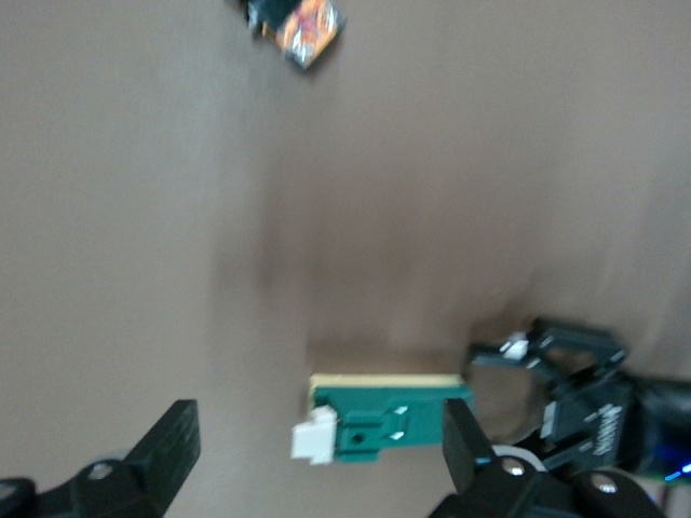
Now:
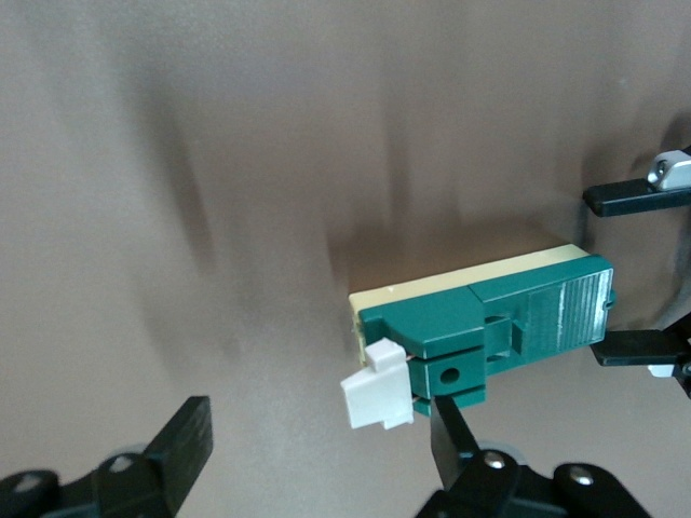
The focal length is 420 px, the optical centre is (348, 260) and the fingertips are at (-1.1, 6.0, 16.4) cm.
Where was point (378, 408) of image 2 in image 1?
[311, 448]
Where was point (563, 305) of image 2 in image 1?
[437, 412]
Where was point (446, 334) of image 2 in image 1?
[362, 412]
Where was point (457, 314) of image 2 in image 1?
[372, 401]
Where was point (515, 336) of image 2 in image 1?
[404, 424]
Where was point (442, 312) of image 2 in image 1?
[363, 398]
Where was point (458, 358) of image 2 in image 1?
[366, 430]
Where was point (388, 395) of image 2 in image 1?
[319, 441]
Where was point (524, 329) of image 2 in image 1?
[410, 421]
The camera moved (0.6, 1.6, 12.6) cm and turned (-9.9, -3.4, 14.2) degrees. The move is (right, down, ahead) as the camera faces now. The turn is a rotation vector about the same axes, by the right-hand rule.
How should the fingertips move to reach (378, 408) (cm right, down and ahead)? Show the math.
Match in image 1: (311, 448)
Lens distortion: small
Without the rotation = (311, 448) rotated by (9.9, 3.4, -14.2) degrees = (373, 367)
Disparity in y = 367 − 408 = -41 px
Pixels from centre = 367 − 260 = 107 px
Depth = (focal length × move down − pixels from centre × move ahead) ÷ disparity = (420 × 1.6 − 107 × 12.6) ÷ (-41) = (672 − 1348.2) ÷ (-41) = -676.2 ÷ (-41) = 16.5 cm
Right of the camera = (x − centre x) × depth ÷ focal length = (378 − 348) × 16.5 ÷ 420 = 1.2 cm
Down from the camera = (y − centre y) × depth ÷ focal length = (408 − 260) × 16.5 ÷ 420 = 5.8 cm
From the fingertips = (right, down, depth) − fingertips = (1.2, 5.8, 16.5) − (-1.1, 6.0, 16.4) = (2.3, -0.2, 0.1) cm
Between the fingers? maybe
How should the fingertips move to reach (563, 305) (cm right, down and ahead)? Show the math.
Match in image 1: (437, 412)
Lens distortion: small
Without the rotation = (437, 412) rotated by (9.9, 3.4, -14.2) degrees = (484, 308)
Disparity in x = 484 − 563 = -79 px
Pixels from centre = 484 − 348 = 136 px
Depth = (focal length × move right − pixels from centre × move ahead) ÷ disparity = (420 × 0.6 − 136 × 12.6) ÷ (-79) = (252 − 1713.6) ÷ (-79) = -1461.6 ÷ (-79) = 18.5 cm
Right of the camera = (x − centre x) × depth ÷ focal length = (563 − 348) × 18.5 ÷ 420 = 9.5 cm
Down from the camera = (y − centre y) × depth ÷ focal length = (305 − 260) × 18.5 ÷ 420 = 2.0 cm
From the fingertips = (right, down, depth) − fingertips = (9.5, 2.0, 18.5) − (-1.1, 6.0, 16.4) = (10.6, -4.0, 2.1) cm
Between the fingers? no
